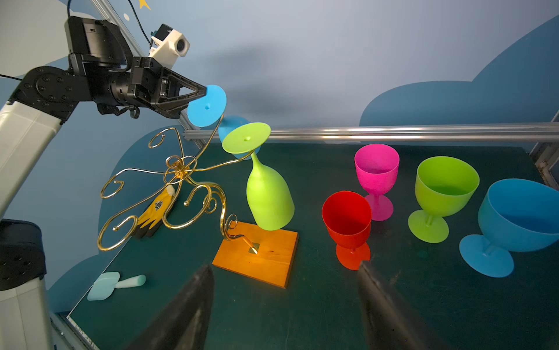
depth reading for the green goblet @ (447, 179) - 15 inches
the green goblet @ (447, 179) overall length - 7 inches
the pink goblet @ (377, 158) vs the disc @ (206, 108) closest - the disc
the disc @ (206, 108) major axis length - 3 inches
